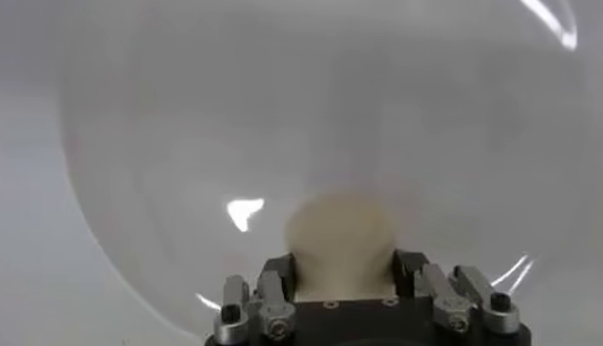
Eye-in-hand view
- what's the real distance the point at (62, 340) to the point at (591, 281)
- ~13.9 in
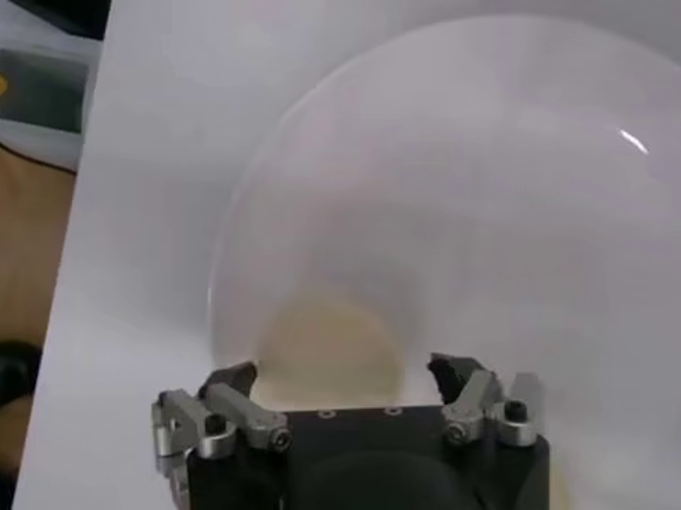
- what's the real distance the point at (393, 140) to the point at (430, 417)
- ~6.0 in
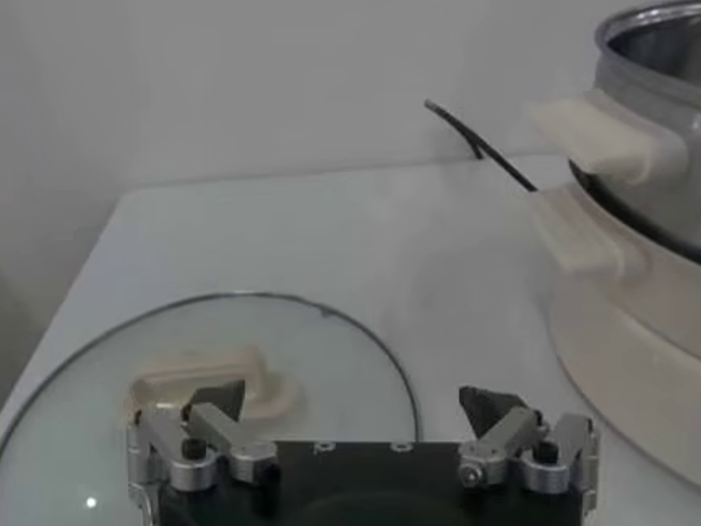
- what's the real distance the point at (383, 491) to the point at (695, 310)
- ~8.4 in
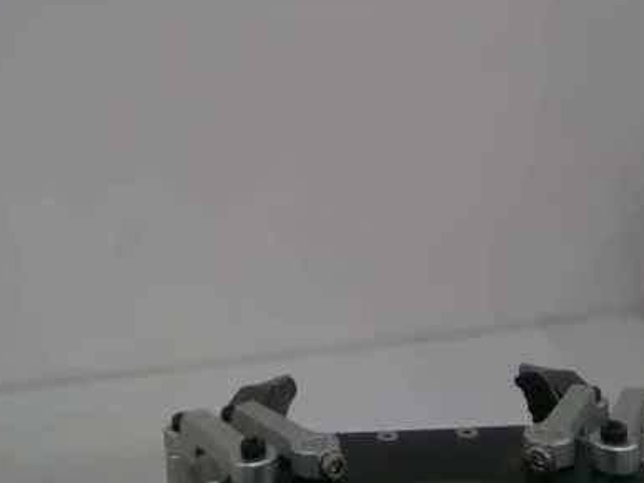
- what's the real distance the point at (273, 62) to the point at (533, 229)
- ~11.8 in
